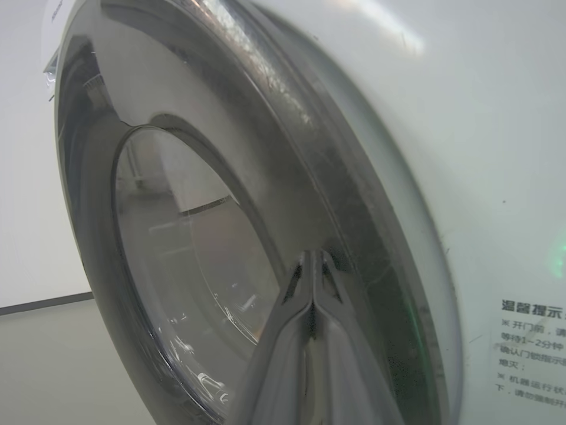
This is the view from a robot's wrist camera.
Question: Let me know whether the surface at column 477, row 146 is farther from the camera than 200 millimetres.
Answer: No

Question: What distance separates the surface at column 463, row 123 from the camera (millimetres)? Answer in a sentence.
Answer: The surface at column 463, row 123 sits 90 millimetres from the camera.

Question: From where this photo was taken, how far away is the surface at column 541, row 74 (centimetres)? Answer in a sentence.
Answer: The range from the camera to the surface at column 541, row 74 is 7.4 centimetres.

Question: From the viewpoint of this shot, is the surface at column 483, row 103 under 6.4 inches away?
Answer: Yes

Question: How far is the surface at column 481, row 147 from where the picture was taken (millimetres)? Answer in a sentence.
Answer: From the lens, the surface at column 481, row 147 is about 88 millimetres away.

